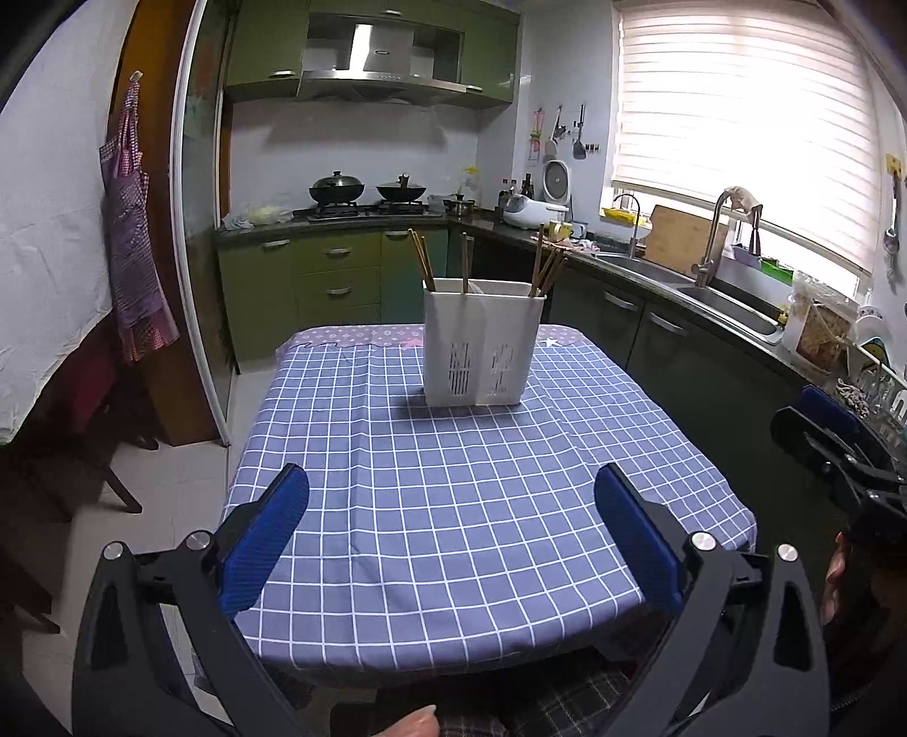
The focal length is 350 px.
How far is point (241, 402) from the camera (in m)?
1.549
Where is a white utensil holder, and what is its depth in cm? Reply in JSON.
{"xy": [480, 339], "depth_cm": 41.6}
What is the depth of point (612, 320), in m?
1.030
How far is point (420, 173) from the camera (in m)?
2.141
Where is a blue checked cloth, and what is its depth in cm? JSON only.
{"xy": [452, 543], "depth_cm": 28.6}
